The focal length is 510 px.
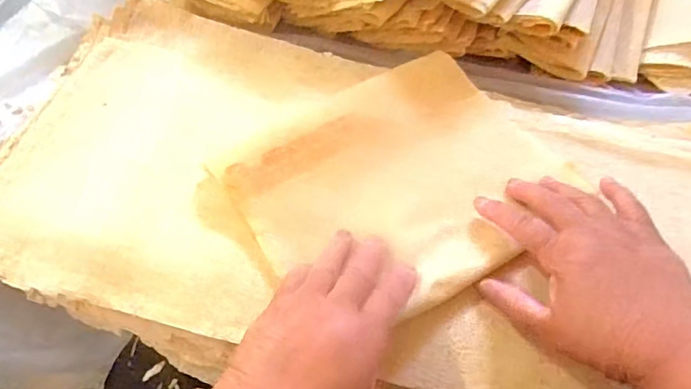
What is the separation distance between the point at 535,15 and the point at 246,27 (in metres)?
0.292

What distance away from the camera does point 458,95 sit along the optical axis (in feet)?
1.517

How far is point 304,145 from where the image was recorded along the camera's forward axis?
1.406ft

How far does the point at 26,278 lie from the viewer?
0.387 m

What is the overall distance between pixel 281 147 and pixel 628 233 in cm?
26.5

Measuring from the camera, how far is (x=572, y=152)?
442mm

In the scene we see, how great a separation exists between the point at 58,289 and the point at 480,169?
0.345 meters

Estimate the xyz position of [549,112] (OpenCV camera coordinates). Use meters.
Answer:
(0.204, -0.082, 0.507)

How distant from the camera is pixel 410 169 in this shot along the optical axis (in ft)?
1.382

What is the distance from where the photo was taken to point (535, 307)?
33.2 centimetres

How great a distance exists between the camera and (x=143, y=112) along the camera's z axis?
1.546 ft

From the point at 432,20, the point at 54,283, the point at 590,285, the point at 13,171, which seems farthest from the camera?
the point at 432,20

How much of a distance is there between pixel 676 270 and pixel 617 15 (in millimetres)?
364

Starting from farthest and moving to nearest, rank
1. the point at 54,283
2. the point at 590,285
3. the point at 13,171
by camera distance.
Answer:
the point at 13,171 → the point at 54,283 → the point at 590,285

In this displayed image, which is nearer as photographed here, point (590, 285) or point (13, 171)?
point (590, 285)

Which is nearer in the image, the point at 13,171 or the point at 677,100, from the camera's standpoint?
the point at 13,171

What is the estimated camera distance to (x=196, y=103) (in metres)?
0.469

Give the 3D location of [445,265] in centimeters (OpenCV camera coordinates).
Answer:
(7.3, 5.2, 37.2)

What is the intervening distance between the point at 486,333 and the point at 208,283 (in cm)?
20.6

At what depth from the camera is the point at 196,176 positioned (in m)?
0.418

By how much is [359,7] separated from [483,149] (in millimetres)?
186

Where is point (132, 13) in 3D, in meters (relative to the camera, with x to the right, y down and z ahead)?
(-0.229, -0.195, 0.547)

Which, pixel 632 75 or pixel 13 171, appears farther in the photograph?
pixel 632 75
